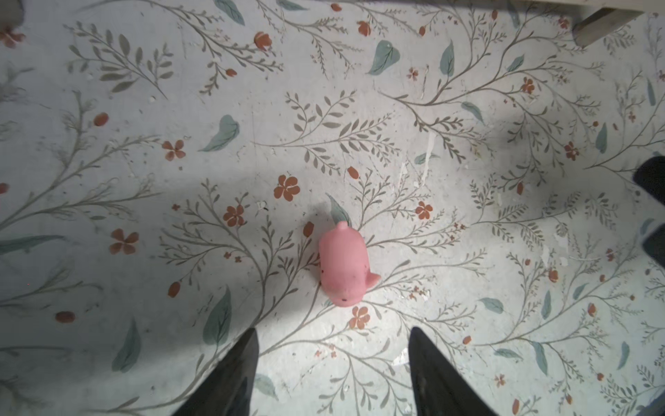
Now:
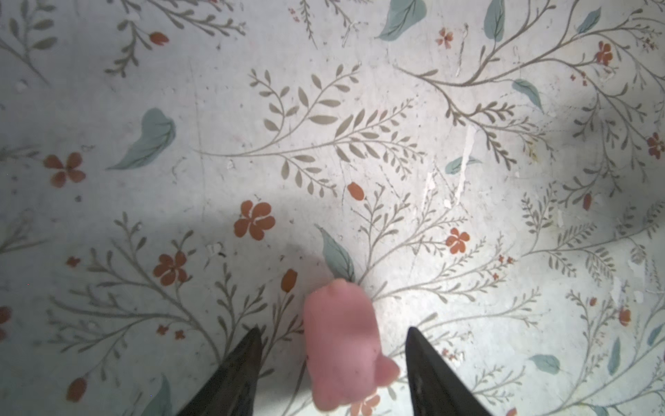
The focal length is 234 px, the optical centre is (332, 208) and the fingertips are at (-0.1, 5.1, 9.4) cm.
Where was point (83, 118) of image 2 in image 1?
[185, 119]
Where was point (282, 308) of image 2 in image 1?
[303, 247]
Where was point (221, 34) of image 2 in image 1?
[268, 70]
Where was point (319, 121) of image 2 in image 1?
[329, 125]
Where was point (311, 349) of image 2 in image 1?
[325, 264]
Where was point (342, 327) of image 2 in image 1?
[345, 249]
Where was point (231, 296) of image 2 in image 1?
[271, 237]
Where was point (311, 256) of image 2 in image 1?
[323, 214]
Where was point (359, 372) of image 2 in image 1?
[356, 277]
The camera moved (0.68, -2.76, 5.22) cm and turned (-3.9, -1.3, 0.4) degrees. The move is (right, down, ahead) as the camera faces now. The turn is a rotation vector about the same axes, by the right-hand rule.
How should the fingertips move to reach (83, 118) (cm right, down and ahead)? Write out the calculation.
In image 1: (185, 119)
Lens distortion: small
With the camera's turn undone = (185, 119) rotated by (3.9, 1.3, -0.4) degrees = (188, 103)
Disparity in x = 188 - 83 = 105 px
Pixels from centre = 188 - 332 = -144 px
Depth = (focal length * move right - pixels from centre * move ahead) / disparity = (234 * 0.68 - (-144) * 5.22) / 105 = (159.12 - (-751.68)) / 105 = 910.8 / 105 = 8.7 cm
Right of the camera: about -9.3 cm
Down from the camera: about -3.1 cm
Offset = (right, down, depth) - fingertips = (-9.3, -3.1, 8.7) - (-0.1, 5.1, 9.4) = (-9.2, -8.2, -0.7) cm
Between the fingers? no
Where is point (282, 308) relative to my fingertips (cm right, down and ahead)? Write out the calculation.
In image 1: (303, 247)
Lens distortion: small
With the camera's turn undone = (303, 247) rotated by (3.9, 1.3, -0.4) degrees = (309, 231)
Disparity in y = 231 - 308 = -77 px
Pixels from centre = 231 - 208 = 23 px
Depth = (focal length * move down - pixels from centre * move ahead) / disparity = (234 * (-2.76) - 23 * 5.22) / (-77) = (-645.84 - 120.06) / (-77) = -765.9 / (-77) = 9.9 cm
Right of the camera: about -2.2 cm
Down from the camera: about 4.0 cm
Offset = (right, down, depth) - fingertips = (-2.2, 4.0, 9.9) - (-0.1, 5.1, 9.4) = (-2.1, -1.1, 0.5) cm
Between the fingers? maybe
